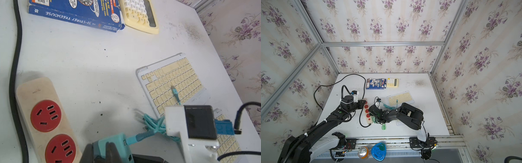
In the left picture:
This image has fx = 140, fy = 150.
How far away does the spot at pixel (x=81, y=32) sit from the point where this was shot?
approx. 27.7 centimetres
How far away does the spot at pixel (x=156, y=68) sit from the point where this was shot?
approx. 38.4 centimetres
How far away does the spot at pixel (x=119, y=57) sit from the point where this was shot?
approx. 32.1 centimetres
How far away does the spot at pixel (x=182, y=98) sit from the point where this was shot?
approx. 40.7 centimetres
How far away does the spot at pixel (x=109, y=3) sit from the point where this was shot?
approx. 31.9 centimetres
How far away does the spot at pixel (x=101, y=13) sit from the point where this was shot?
approx. 29.7 centimetres
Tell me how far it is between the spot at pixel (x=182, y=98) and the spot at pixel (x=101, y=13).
approx. 28.3 centimetres
